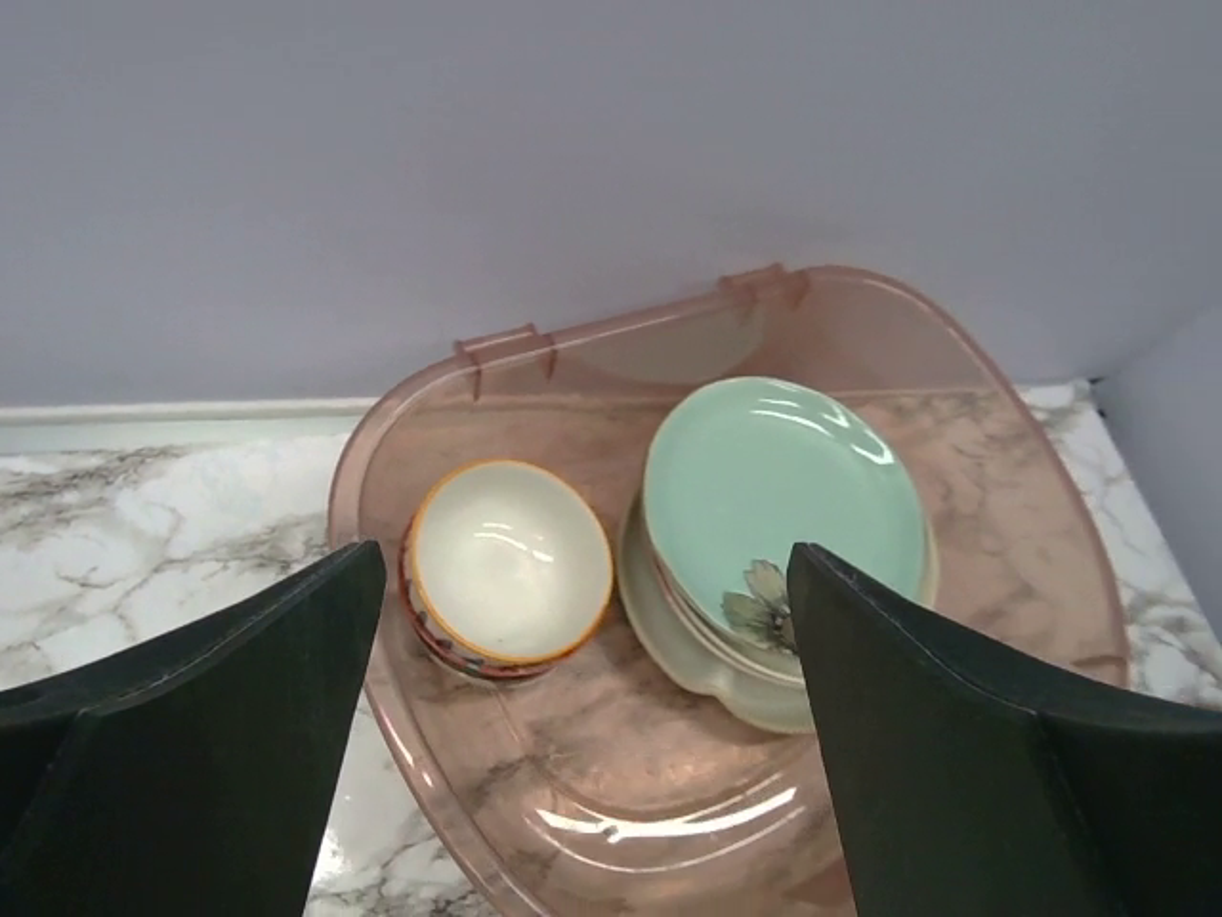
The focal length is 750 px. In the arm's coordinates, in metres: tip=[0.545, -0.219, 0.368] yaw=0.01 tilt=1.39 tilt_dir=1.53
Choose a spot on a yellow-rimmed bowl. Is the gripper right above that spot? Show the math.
Yellow-rimmed bowl: pixel (510, 572)
Where the gripper would land: (445, 774)
Offset right in the picture: about 0.018 m
Offset up in the picture: about 0.094 m
Picture right, in the arm's axes = (cos(yaw), sin(yaw)) = (cos(0.01), sin(0.01)) = (1.000, 0.010)
Picture up, in the arm's axes = (-sin(yaw), cos(yaw)) = (-0.010, 1.000)
Move = offset right * picture right + offset up * picture up = 0.018 * (1.000, 0.010) + 0.094 * (-0.010, 1.000) = (0.017, 0.094) m
New position = tip + move = (0.545, -0.219) + (0.017, 0.094) = (0.562, -0.125) m
Distance to move = sqrt(0.017^2 + 0.094^2) = 0.096 m
Lined up (within 0.02 m)? 0.096 >= 0.02, so no
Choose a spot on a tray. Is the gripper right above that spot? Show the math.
Tray: pixel (592, 791)
Where the gripper would land: (445, 774)
Offset right in the picture: about 0.089 m
Offset up in the picture: about -0.007 m
Picture right, in the arm's axes = (cos(yaw), sin(yaw)) = (cos(0.01), sin(0.01)) = (1.000, 0.010)
Picture up, in the arm's axes = (-sin(yaw), cos(yaw)) = (-0.010, 1.000)
Move = offset right * picture right + offset up * picture up = 0.089 * (1.000, 0.010) + (-0.007) * (-0.010, 1.000) = (0.089, -0.006) m
New position = tip + move = (0.545, -0.219) + (0.089, -0.006) = (0.634, -0.225) m
Distance to move = sqrt(0.089^2 + (-0.006)^2) = 0.089 m
Lined up (within 0.02 m)? 0.089 >= 0.02, so no
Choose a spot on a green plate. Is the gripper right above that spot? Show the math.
Green plate: pixel (760, 467)
Where the gripper would land: (445, 774)
Offset right in the picture: about 0.181 m
Offset up in the picture: about 0.188 m
Picture right, in the arm's axes = (cos(yaw), sin(yaw)) = (cos(0.01), sin(0.01)) = (1.000, 0.010)
Picture up, in the arm's axes = (-sin(yaw), cos(yaw)) = (-0.010, 1.000)
Move = offset right * picture right + offset up * picture up = 0.181 * (1.000, 0.010) + 0.188 * (-0.010, 1.000) = (0.179, 0.190) m
New position = tip + move = (0.545, -0.219) + (0.179, 0.190) = (0.724, -0.029) m
Distance to move = sqrt(0.179^2 + 0.190^2) = 0.261 m
Lined up (within 0.02 m)? 0.261 >= 0.02, so no
